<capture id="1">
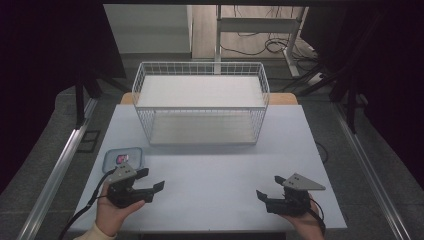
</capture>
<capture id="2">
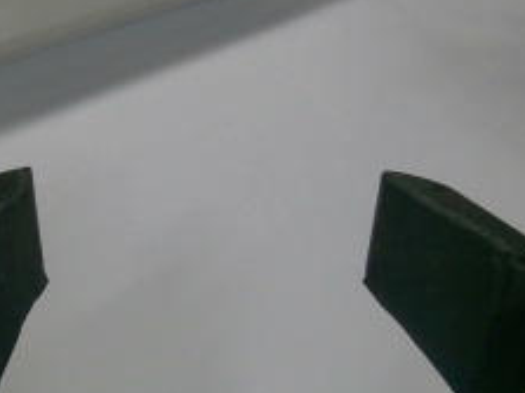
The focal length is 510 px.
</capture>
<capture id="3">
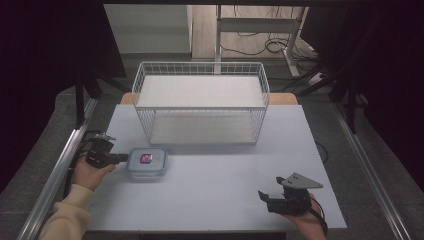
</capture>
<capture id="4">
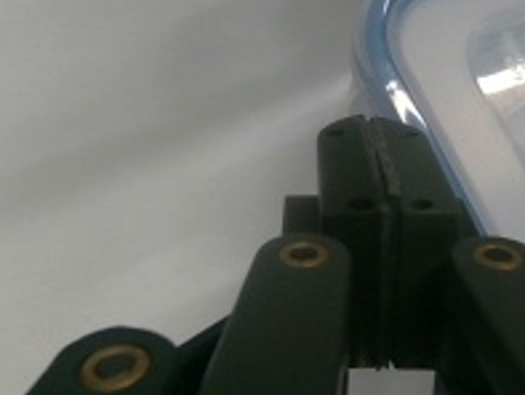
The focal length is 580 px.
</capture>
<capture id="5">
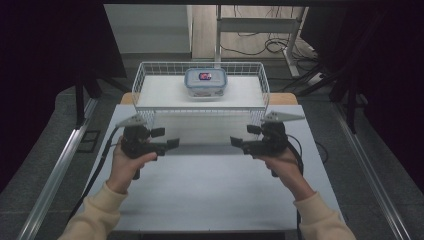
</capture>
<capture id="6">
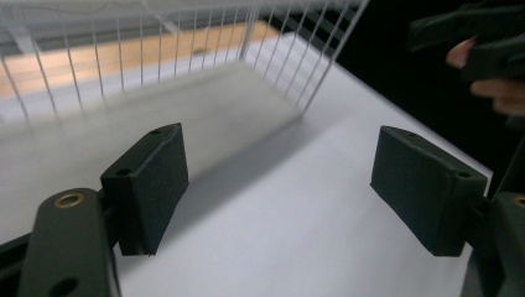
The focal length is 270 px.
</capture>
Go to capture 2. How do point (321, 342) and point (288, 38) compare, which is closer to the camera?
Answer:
Point (321, 342)
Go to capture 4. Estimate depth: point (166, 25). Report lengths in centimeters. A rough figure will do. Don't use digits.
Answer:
Fifteen centimetres
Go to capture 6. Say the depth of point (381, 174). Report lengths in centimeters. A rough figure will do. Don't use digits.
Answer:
Eleven centimetres
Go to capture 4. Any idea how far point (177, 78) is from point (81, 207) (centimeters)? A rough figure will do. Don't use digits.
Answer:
Four centimetres
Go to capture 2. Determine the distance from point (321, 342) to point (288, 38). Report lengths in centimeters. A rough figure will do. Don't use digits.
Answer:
Twenty-one centimetres
